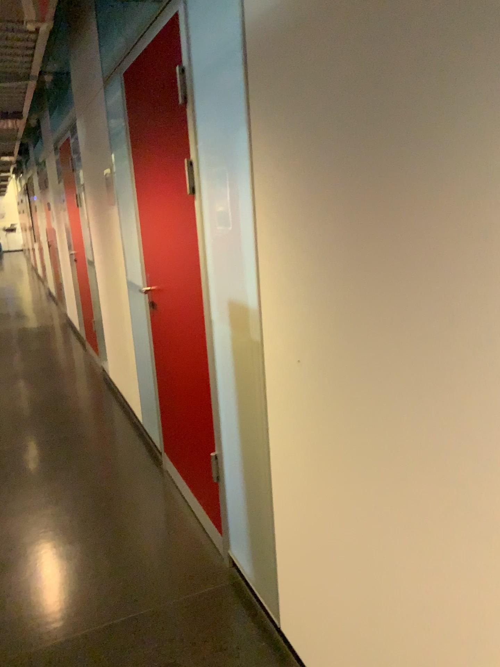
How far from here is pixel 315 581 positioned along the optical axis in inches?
60.5

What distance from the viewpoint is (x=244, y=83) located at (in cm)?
152

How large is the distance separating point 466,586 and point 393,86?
0.87m

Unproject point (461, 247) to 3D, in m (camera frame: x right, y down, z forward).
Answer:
(0.33, -0.12, 0.85)

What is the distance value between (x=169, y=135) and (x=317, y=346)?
54.5 inches

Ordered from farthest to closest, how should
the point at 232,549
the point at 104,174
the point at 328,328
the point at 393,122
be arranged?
the point at 104,174 → the point at 232,549 → the point at 328,328 → the point at 393,122

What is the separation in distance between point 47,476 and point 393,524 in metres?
2.49

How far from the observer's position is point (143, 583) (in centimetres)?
218

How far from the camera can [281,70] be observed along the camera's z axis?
1.31 meters

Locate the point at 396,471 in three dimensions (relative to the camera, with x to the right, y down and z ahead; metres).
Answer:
(0.29, 0.29, 1.10)

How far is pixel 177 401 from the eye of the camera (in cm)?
271

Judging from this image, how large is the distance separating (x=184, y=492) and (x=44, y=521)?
68 centimetres

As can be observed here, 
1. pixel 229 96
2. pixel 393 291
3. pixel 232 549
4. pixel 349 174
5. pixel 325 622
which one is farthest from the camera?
pixel 232 549

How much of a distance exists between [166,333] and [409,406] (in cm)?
189

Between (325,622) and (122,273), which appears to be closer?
(325,622)

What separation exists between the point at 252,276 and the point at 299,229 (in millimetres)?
359

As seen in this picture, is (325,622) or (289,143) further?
(325,622)

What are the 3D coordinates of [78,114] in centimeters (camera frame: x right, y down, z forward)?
(-109, -135, 355)

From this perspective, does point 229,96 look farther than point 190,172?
No

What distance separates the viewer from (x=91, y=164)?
12.3 ft

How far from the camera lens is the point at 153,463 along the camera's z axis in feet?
10.5

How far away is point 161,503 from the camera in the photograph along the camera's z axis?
9.07 ft

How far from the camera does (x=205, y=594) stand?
6.92ft
